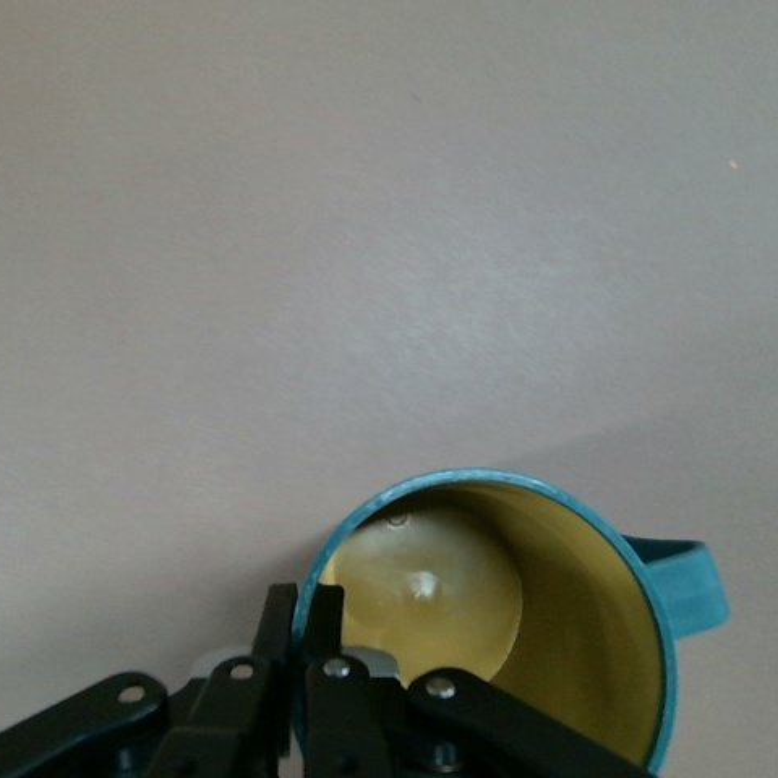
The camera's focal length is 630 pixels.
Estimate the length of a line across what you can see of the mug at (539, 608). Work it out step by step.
Physical size ≈ 8.3 cm
Endpoints: (336, 528), (674, 661)
Size in pixels = √((674 − 336)² + (661 − 528)²) = 363 px
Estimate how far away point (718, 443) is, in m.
0.253
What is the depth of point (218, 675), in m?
0.116
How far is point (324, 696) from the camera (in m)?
0.109
